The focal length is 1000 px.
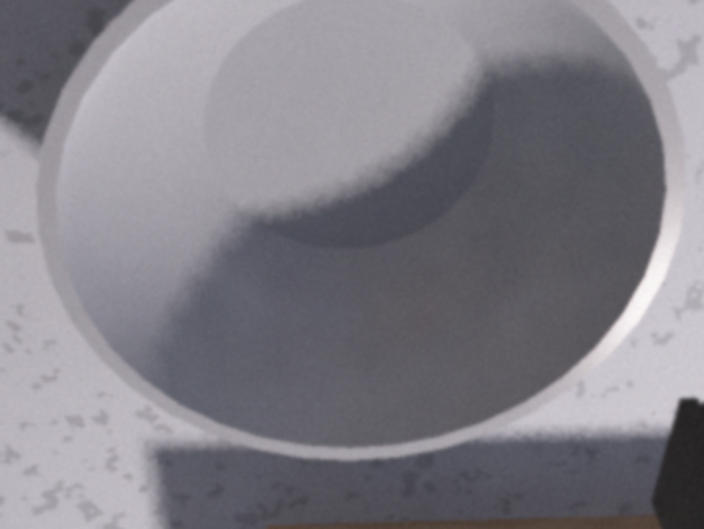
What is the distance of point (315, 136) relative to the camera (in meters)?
0.183

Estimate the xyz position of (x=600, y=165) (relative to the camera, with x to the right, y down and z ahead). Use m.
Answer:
(0.042, -0.017, 0.172)

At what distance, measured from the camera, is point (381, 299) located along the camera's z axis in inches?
7.79

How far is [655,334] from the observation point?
221 mm

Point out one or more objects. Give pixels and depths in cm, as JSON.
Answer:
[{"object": "bowl", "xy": [361, 184], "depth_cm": 19.0}]

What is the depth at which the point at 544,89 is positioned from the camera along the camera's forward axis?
0.566 ft

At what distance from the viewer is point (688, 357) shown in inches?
8.89

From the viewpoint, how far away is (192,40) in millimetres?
164

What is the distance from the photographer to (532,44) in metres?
0.166

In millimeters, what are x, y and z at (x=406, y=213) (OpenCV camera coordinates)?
(10, -10, 194)

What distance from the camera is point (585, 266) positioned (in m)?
0.178

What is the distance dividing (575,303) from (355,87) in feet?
0.179
